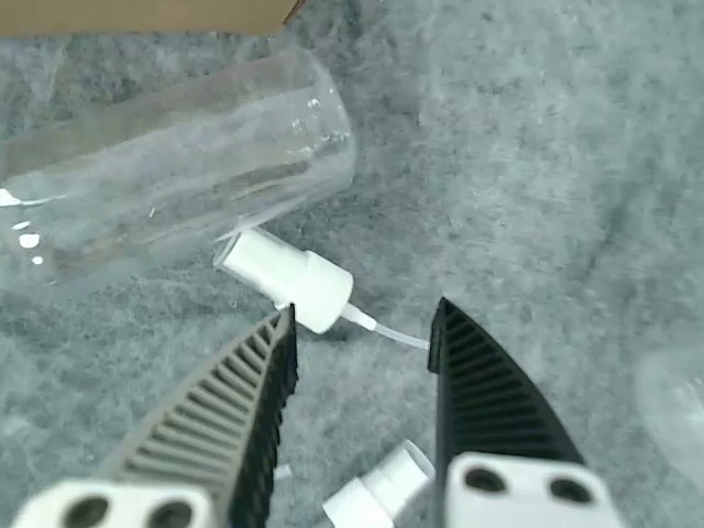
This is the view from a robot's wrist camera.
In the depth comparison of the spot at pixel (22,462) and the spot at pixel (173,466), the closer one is the spot at pixel (173,466).
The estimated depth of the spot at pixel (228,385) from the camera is 104 millimetres.
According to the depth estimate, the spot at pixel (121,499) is 72 millimetres from the camera.
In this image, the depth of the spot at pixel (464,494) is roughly 77 millimetres.
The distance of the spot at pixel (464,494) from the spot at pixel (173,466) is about 47 millimetres.
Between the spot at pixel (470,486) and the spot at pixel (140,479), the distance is 52 millimetres.
